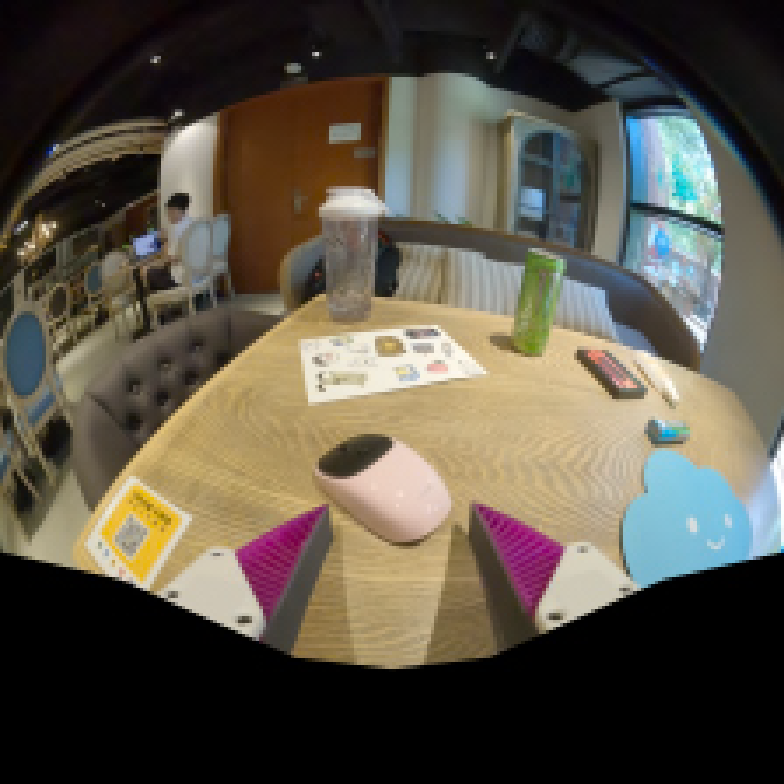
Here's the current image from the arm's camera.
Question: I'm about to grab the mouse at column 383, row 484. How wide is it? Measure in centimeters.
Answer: I'd put it at 6.2 centimeters.

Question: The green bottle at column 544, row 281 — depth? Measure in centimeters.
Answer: Roughly 36.0 centimeters from the viewpoint.

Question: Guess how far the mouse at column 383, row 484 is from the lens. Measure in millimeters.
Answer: Maybe 197 millimeters.

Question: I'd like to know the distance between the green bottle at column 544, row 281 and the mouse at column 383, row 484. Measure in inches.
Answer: My estimate is 13.4 inches.

